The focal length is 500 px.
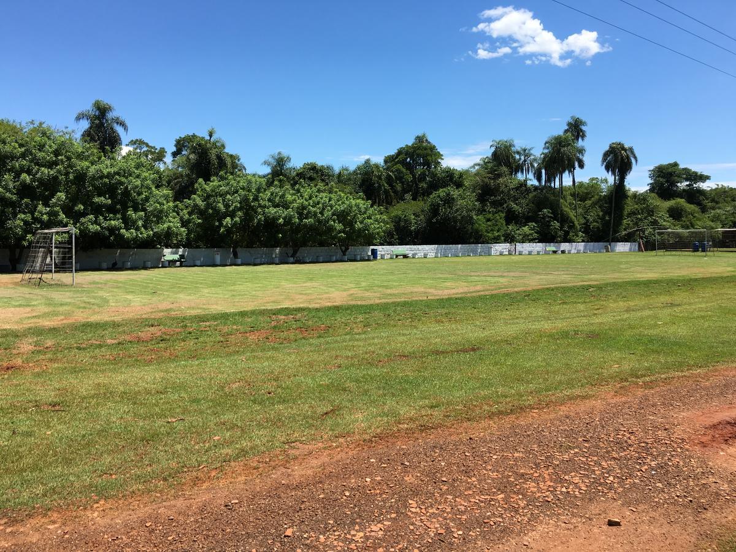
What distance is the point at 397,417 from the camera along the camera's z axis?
5754 millimetres

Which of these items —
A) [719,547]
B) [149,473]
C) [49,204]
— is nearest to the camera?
[719,547]

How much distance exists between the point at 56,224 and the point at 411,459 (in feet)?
134

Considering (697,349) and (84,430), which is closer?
(84,430)

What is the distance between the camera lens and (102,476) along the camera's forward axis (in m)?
4.34

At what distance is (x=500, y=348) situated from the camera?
9.54 metres

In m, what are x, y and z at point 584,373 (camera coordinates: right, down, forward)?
(3.30, 1.48, 7.61)

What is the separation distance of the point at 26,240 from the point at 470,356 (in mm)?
38111

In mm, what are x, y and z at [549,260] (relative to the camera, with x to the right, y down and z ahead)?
(19571, -1683, 53781)

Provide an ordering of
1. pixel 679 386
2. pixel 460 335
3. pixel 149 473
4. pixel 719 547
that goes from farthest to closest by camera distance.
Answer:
pixel 460 335 > pixel 679 386 > pixel 149 473 > pixel 719 547

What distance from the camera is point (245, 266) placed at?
50375mm

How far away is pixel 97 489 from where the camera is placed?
413 centimetres

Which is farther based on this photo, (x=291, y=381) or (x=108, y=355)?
(x=108, y=355)

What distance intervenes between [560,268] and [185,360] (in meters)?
34.2

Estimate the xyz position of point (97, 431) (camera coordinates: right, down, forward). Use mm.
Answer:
(-2931, 1687, 5422)

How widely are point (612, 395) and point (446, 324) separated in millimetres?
6776

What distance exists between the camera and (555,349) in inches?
368

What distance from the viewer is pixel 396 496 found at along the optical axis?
3.98m

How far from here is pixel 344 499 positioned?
156 inches

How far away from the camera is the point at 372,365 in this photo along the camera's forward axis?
27.6 ft

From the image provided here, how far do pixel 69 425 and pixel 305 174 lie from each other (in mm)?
73093

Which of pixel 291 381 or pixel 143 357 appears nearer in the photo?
pixel 291 381

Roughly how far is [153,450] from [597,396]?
210 inches
